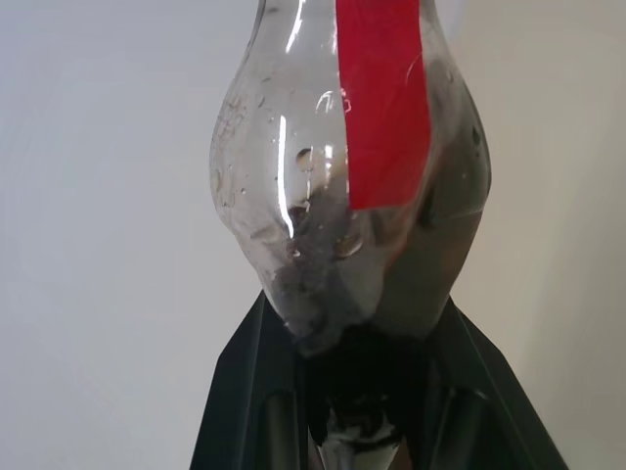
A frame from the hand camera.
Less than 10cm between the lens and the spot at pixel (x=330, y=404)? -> Yes
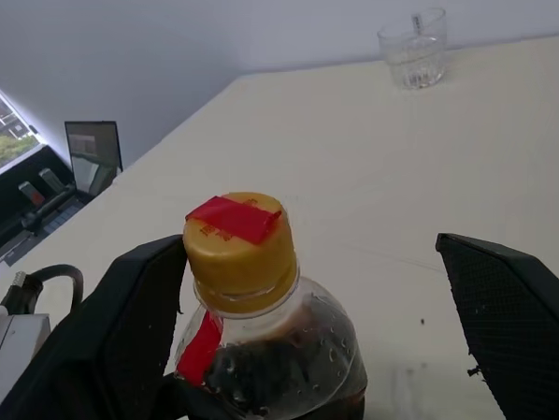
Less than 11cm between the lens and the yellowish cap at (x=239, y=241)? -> Yes
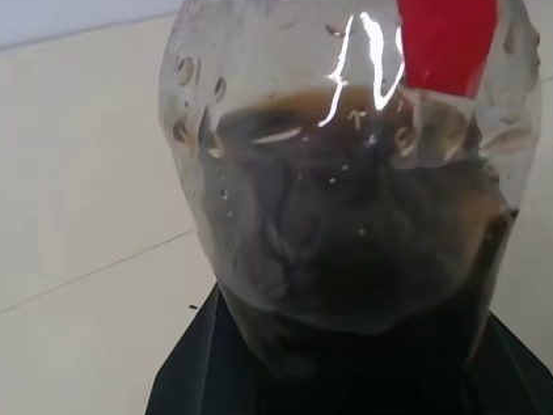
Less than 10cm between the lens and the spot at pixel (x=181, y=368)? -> Yes
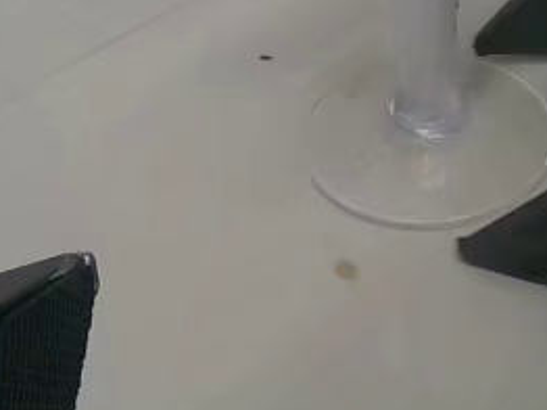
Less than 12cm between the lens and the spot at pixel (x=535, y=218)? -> No
